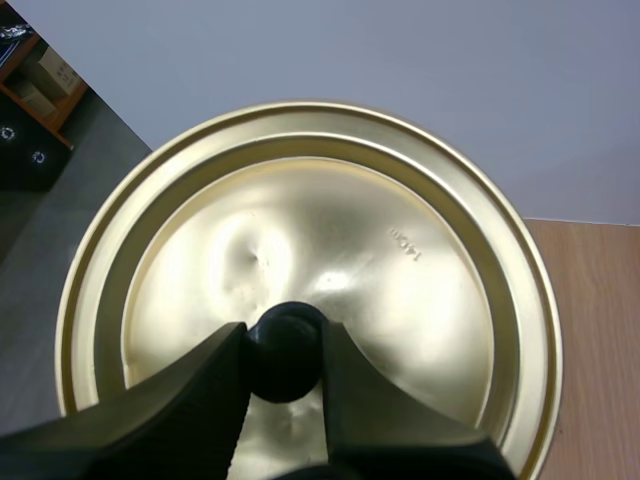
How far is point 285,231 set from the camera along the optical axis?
14.9cm

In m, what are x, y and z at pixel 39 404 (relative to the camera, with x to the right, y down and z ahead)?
(-1.016, 0.585, 1.360)

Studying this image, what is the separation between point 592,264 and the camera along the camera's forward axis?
44.2 centimetres

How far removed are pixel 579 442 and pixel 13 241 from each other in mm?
2270

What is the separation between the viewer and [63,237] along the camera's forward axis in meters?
1.760

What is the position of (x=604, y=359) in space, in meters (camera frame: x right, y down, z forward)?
(0.283, 0.123, 0.393)

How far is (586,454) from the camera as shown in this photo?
35.8 centimetres

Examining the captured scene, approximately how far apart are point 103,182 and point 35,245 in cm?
41.3

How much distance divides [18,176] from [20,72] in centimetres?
52.5

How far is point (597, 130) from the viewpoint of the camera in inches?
13.55

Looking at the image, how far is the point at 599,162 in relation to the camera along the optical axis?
1.241ft

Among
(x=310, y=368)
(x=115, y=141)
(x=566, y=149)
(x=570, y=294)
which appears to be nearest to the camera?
(x=310, y=368)

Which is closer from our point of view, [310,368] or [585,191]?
[310,368]

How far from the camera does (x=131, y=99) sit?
1.486 feet

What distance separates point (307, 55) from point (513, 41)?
0.166 meters

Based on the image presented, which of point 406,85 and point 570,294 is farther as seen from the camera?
point 570,294

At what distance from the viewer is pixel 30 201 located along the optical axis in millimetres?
1950

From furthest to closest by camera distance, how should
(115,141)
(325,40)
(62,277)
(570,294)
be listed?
(115,141) > (62,277) > (570,294) > (325,40)

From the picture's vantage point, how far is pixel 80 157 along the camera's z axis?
6.672ft

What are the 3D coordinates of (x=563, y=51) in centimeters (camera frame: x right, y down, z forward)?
(17.6, -14.0, 28.6)

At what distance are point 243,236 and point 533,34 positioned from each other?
26.8 centimetres

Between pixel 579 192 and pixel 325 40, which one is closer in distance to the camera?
pixel 325 40

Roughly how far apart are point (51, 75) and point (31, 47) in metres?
0.145
